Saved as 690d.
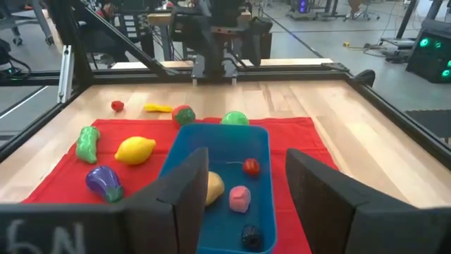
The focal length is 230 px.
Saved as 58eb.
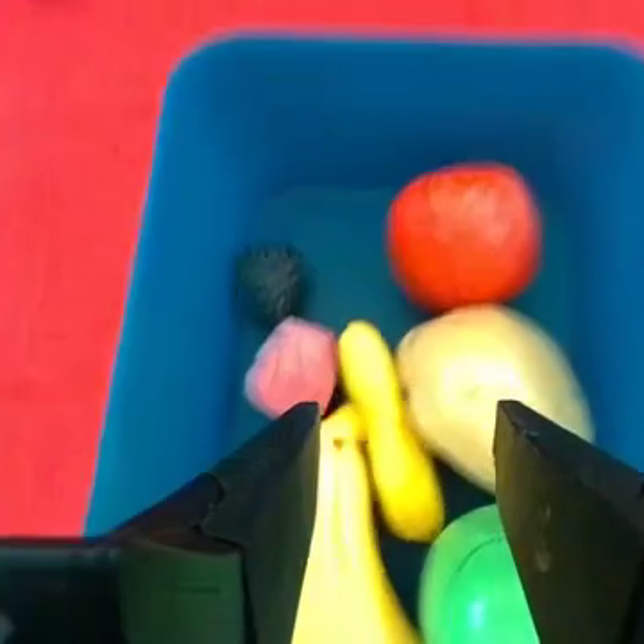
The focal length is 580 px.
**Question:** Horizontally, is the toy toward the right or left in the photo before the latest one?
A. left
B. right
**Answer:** A. left

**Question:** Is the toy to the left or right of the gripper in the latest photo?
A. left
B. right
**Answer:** B. right

